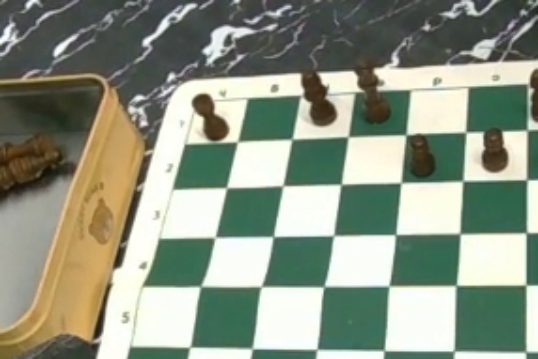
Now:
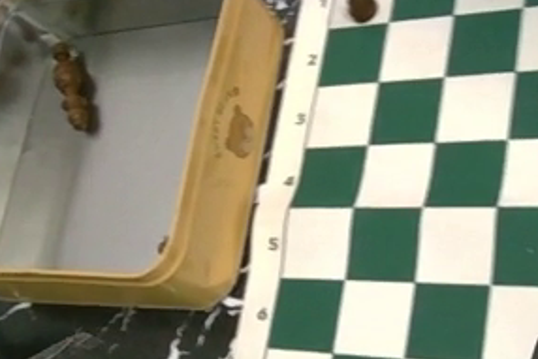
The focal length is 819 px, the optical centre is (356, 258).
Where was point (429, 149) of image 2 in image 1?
[268, 241]
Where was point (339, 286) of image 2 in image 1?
[184, 353]
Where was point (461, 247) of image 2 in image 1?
[294, 318]
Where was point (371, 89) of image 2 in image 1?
[220, 193]
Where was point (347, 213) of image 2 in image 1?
[194, 291]
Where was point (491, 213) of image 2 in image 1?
[319, 291]
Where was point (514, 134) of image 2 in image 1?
[339, 231]
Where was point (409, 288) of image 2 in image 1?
[247, 353]
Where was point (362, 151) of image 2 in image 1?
[210, 242]
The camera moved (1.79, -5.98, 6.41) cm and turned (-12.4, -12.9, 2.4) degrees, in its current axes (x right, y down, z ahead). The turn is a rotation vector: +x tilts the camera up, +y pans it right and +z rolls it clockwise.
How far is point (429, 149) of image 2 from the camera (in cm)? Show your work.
Match in image 1: (268, 241)
Lens distortion: small
With the camera's turn undone = (268, 241) rotated by (12.4, 12.9, -2.4) degrees = (450, 59)
Parallax in y = 59 - 149 = -90 px
Pixels from centre = 59 - 258 = -199 px
Depth = (focal length * move down - pixels from centre * move ahead) / parallax = (819 * (-5.98) - (-199) * 6.41) / (-90) = (-4897.62 - (-1275.59)) / (-90) = -3622.03 / (-90) = 40.2 cm
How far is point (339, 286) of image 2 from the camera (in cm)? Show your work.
Match in image 1: (184, 353)
Lens distortion: small
With the camera's turn undone = (184, 353) rotated by (12.4, 12.9, -2.4) degrees = (372, 177)
Parallax in y = 177 - 286 = -109 px
Pixels from centre = 177 - 258 = -81 px
Depth = (focal length * move down - pixels from centre * move ahead) / parallax = (819 * (-5.98) - (-81) * 6.41) / (-109) = (-4897.62 - (-519.21)) / (-109) = -4378.41 / (-109) = 40.2 cm
